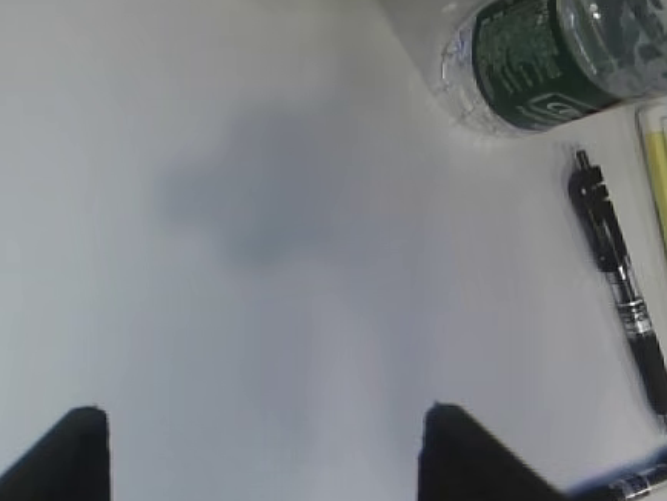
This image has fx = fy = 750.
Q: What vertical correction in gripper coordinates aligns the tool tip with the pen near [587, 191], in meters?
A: 0.022 down
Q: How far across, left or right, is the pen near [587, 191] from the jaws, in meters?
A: 0.150 right
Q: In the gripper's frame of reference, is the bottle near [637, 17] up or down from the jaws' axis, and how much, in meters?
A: 0.059 up
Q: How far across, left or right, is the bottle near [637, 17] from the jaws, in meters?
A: 0.115 right
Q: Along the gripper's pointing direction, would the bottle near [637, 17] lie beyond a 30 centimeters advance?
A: nope
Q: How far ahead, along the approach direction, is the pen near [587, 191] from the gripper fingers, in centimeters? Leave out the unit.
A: 23.7
